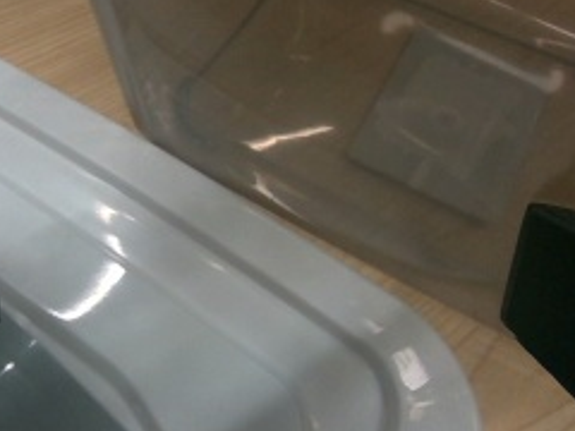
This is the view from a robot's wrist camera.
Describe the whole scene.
A clear plastic container sits on a light wood-grain surface, with a flat grey square visible through it. A pale, glossy plastic piece with a rounded corner, like a lid, fills the lower left. A dark object pokes in at the right edge, and the picture is a bit blurry.
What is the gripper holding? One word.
Nothing
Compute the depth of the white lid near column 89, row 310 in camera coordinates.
Approximately 0.144 meters
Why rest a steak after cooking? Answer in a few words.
So it keeps its juices
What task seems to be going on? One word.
Unclear
